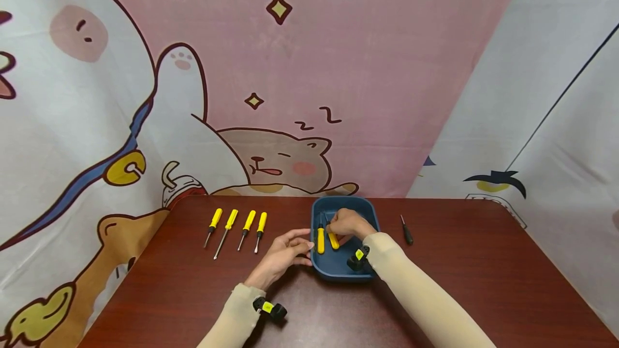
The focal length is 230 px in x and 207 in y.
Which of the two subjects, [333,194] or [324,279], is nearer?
[324,279]

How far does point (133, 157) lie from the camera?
1.689 ft

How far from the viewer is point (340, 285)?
1.653 feet

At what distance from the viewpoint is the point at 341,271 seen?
1.685 ft

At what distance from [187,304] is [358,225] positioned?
1.365ft

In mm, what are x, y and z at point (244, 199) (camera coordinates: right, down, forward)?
(-188, 87, 733)

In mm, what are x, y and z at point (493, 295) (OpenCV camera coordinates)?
(390, 272, 465)

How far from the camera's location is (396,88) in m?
0.45

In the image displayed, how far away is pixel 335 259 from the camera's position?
548 mm

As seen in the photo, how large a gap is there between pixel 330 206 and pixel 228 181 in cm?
32.4

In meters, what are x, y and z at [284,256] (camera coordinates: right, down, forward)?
(-0.038, 0.180, 0.457)

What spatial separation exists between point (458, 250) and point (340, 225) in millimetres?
296

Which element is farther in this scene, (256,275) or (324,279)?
(324,279)

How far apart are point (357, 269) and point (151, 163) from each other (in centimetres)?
57.2

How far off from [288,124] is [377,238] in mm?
331

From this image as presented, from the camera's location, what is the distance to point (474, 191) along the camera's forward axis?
2.211ft

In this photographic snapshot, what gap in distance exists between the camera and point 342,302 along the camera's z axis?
0.47 metres

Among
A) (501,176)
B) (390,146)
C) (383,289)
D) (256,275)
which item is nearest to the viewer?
(256,275)

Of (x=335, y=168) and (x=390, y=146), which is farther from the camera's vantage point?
(x=335, y=168)

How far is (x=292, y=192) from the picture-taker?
72.5 centimetres

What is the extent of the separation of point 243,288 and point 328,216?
315 mm

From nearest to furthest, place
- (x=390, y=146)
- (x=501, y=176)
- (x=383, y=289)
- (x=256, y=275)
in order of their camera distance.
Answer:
(x=256, y=275), (x=383, y=289), (x=390, y=146), (x=501, y=176)

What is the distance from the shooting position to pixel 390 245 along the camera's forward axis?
1.374ft
